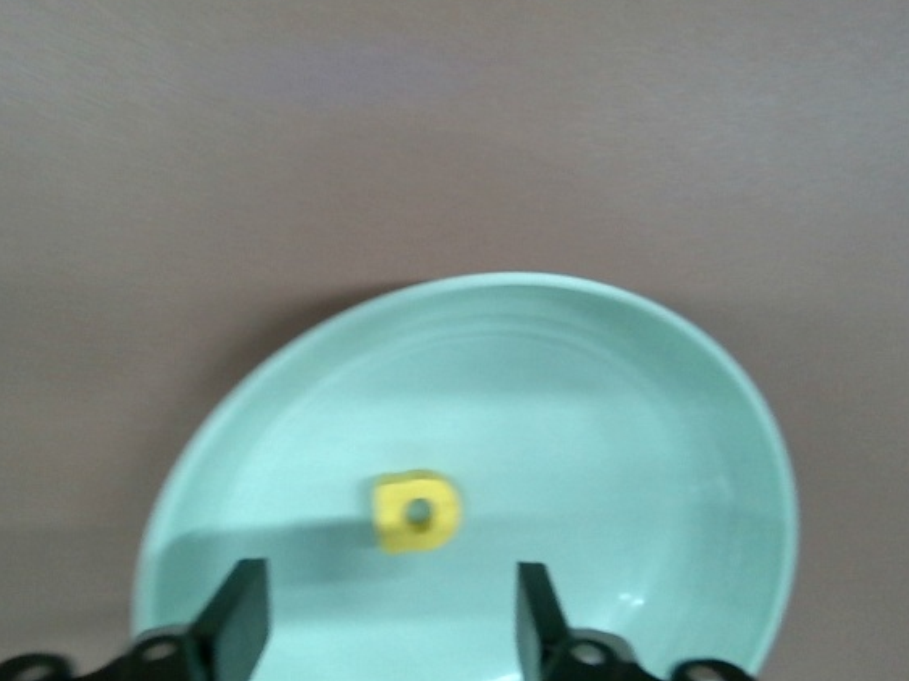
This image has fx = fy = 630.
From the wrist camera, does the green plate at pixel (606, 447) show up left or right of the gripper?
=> right
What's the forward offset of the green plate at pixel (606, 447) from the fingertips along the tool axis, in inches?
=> 1.6
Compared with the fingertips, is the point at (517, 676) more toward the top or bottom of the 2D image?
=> bottom
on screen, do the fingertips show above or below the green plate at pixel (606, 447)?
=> below
